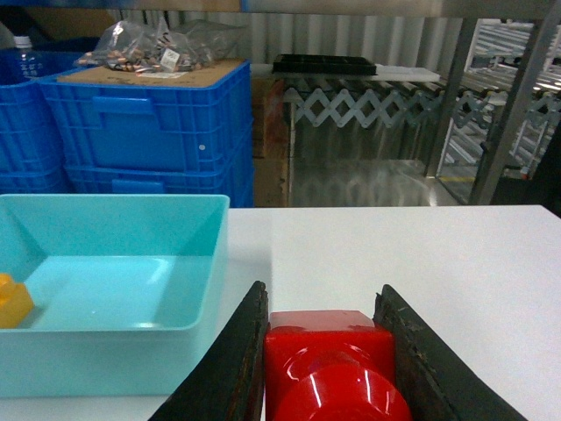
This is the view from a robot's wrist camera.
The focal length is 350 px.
The distance from the camera to the folding lattice barrier at (368, 105) is 1533 millimetres.
When the shelf at (517, 97) and the red block at (329, 360) are compared by camera distance, the farther is the shelf.
The estimated depth of the spot at (157, 280) from the camera is 478 millimetres.
The straight-line distance between the red block at (329, 360) and the folding lattice barrier at (368, 105) is 1589 millimetres.
The spot at (310, 360) is at a depth of 77 millimetres.
